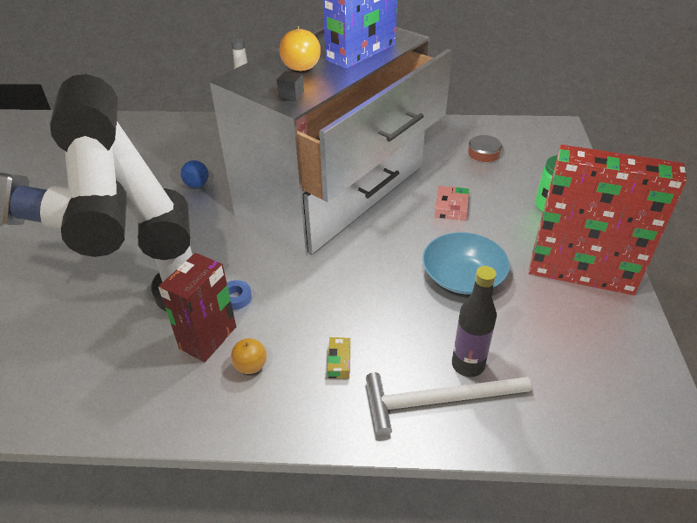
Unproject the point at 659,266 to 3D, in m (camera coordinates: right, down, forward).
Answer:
(1.295, 0.020, 2.522)

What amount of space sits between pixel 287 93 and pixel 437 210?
0.453m

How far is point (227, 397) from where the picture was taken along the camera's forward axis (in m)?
1.052

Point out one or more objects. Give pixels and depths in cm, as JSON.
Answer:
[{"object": "bowl", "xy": [463, 260], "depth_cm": 128.4}, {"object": "ball", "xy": [194, 173], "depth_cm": 144.6}]

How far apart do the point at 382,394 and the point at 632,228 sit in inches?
21.68

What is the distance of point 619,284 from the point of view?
120.2 cm

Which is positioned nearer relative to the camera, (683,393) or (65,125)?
(65,125)

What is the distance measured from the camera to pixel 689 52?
3951mm

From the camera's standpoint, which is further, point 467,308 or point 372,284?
point 372,284

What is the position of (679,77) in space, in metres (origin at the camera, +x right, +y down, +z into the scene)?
(2.030, -1.131, 3.712)

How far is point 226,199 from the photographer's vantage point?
4.784 ft

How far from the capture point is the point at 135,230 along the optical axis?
1379 millimetres

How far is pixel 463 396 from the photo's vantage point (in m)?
1.023

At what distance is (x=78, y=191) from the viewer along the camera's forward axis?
3.006 ft

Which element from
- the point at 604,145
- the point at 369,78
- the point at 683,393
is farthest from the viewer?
the point at 604,145

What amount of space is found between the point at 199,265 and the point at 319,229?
0.316m

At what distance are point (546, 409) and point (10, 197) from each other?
929mm

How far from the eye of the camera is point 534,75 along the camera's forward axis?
375.8 cm
